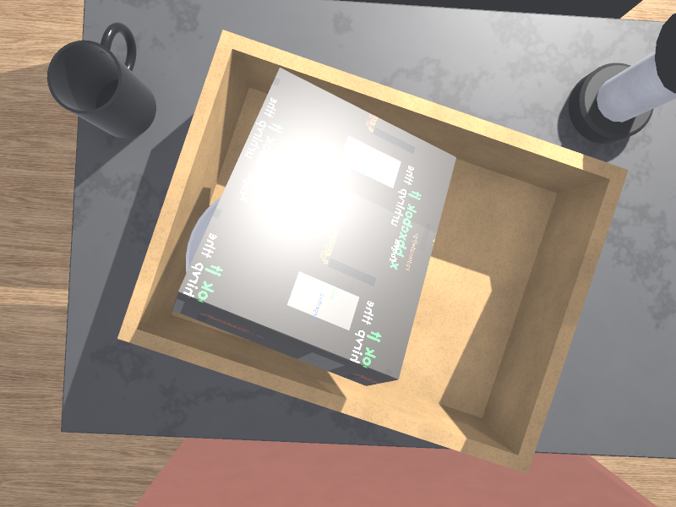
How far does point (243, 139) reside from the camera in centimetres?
62.5

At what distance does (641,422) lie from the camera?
639 mm

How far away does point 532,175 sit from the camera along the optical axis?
59.4 cm

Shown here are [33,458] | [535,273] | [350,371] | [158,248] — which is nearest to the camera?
[350,371]

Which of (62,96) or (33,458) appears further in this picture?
(33,458)

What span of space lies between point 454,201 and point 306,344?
0.302 meters

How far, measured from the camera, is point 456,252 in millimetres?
631

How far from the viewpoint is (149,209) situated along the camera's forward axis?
0.625 m

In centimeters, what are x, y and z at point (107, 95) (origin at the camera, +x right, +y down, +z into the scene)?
(-25.9, -17.7, 62.0)

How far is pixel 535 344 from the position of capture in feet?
1.830

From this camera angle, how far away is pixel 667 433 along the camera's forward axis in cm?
64.0

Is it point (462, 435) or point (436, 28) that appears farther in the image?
point (436, 28)

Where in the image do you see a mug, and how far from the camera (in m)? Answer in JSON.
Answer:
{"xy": [96, 81], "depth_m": 0.600}

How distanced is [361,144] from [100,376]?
0.400m

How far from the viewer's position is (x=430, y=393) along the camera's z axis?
2.066ft

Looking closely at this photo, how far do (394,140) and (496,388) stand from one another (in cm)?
31.2

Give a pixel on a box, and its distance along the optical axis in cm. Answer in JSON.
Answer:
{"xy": [322, 235], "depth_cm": 43.4}

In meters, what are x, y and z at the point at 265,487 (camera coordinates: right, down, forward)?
(-0.135, 0.438, 1.034)

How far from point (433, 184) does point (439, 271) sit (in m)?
0.169
